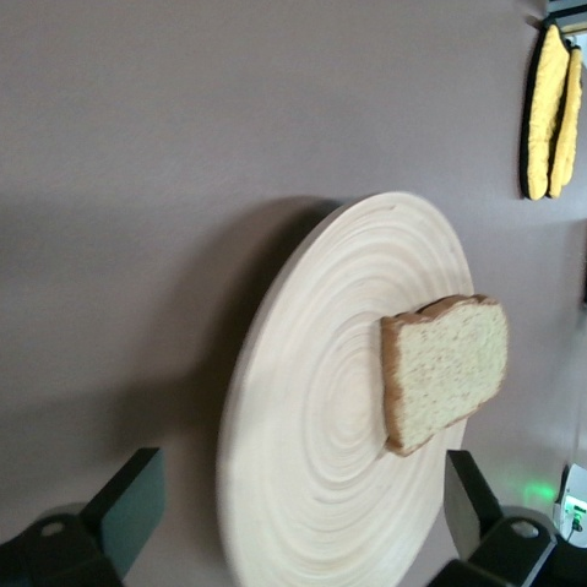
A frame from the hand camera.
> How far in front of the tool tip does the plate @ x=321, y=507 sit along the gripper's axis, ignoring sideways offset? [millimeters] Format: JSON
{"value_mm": 153}
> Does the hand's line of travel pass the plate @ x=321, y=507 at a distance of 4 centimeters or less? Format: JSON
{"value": false}
